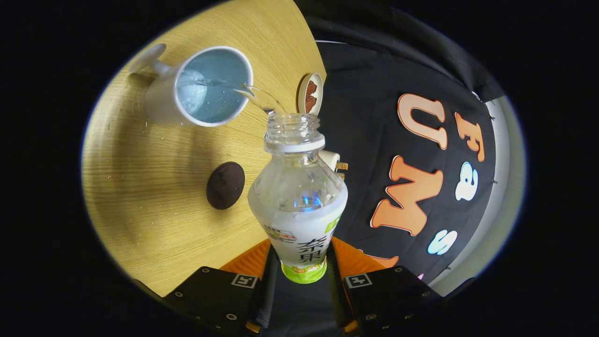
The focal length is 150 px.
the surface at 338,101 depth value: 645 mm
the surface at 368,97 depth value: 605 mm
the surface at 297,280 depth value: 140 mm
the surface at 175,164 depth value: 169 mm
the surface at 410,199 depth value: 549 mm
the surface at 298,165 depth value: 79 mm
